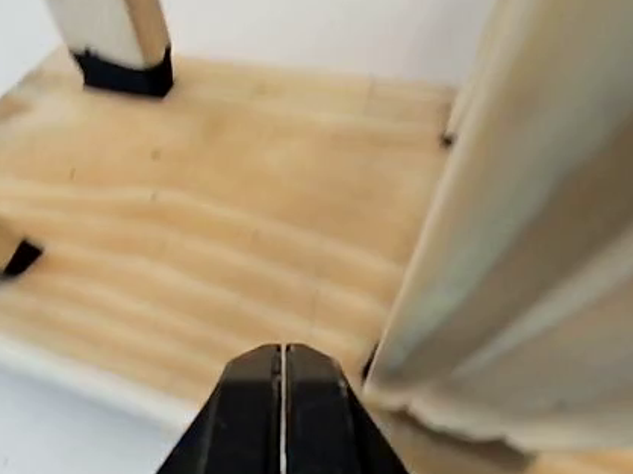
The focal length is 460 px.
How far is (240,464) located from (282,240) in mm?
85

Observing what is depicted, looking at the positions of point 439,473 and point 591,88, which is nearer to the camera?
point 591,88

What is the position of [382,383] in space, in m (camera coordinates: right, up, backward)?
(0.015, -0.033, -0.102)

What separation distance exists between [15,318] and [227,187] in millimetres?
77

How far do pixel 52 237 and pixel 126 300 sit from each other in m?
0.036

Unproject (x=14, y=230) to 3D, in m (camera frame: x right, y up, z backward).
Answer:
(-0.091, 0.002, -0.133)

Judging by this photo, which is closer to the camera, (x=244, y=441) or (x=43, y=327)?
(x=244, y=441)

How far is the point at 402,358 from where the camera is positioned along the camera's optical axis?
0.089m

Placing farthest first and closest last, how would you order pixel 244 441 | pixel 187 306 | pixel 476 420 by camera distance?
pixel 187 306, pixel 476 420, pixel 244 441

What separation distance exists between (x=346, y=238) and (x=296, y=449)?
7.9cm

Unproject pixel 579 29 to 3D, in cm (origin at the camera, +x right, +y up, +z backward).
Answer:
(2.9, 2.3, -5.9)

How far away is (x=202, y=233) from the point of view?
0.142 metres

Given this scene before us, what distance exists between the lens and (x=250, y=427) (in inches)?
2.44

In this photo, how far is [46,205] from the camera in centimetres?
14.7

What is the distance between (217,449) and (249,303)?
0.069 metres

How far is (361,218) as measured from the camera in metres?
0.139

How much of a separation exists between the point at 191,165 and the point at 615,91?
12.4 centimetres

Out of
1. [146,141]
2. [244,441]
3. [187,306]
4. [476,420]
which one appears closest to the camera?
[244,441]

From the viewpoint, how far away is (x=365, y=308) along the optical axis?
0.122 metres

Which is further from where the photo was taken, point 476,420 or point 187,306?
point 187,306

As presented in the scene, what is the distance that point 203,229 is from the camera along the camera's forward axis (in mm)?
143

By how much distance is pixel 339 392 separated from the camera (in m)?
0.070

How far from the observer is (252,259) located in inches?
5.33
